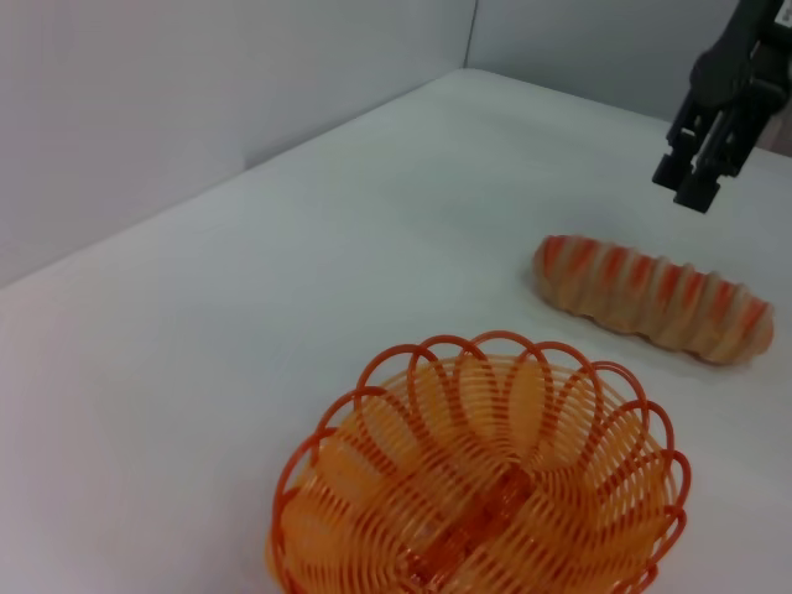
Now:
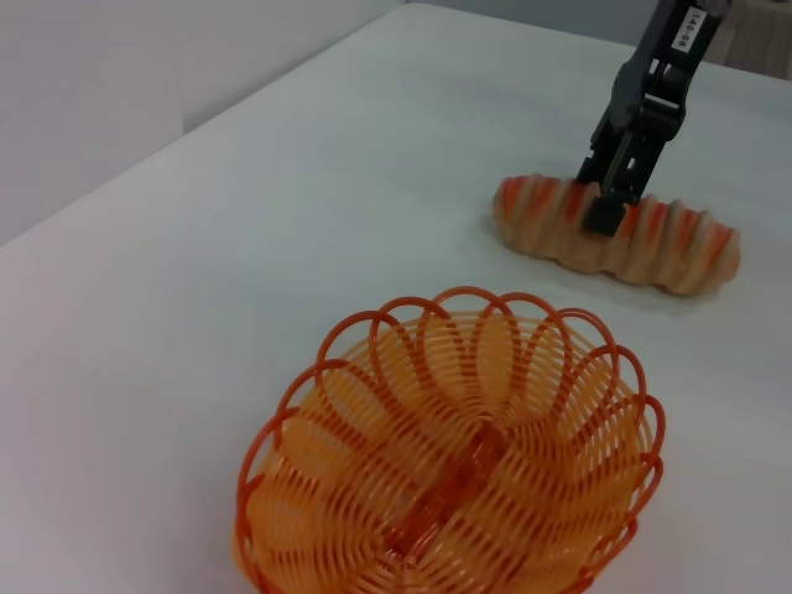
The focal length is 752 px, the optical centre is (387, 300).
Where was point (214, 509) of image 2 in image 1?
[246, 520]
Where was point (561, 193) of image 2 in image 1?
[601, 254]
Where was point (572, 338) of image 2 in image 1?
[604, 390]
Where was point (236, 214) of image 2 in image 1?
[287, 249]
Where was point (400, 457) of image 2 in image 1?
[428, 488]
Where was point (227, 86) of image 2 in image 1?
[288, 130]
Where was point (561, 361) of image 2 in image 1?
[591, 412]
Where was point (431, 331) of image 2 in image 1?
[467, 370]
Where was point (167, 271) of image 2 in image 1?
[219, 295]
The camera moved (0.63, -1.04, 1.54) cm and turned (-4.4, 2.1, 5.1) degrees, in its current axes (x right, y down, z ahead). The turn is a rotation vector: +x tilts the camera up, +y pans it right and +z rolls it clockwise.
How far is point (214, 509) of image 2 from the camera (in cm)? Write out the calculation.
Match in image 1: (246, 520)
Lens distortion: small
With the camera's turn undone = (246, 520) rotated by (4.4, -2.1, -5.1) degrees = (238, 473)
Parallax in y = 473 − 509 = -36 px
Pixels from centre = 473 − 300 = 173 px
Depth = (focal length × move down − pixels from centre × move ahead) / parallax = (752 × (-1.04) − 173 × 1.54) / (-36) = (-782.08 − 266.42) / (-36) = -1048.5 / (-36) = 29.1 cm
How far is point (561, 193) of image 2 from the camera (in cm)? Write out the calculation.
Match in image 1: (601, 254)
Lens distortion: small
With the camera's turn undone = (601, 254) rotated by (4.4, -2.1, -5.1) degrees = (566, 179)
Parallax in y = 179 − 193 = -14 px
Pixels from centre = 179 − 300 = -121 px
Depth = (focal length × move down − pixels from centre × move ahead) / parallax = (752 × (-1.04) − (-121) × 1.54) / (-14) = (-782.08 − (-186.34)) / (-14) = -595.74 / (-14) = 42.6 cm
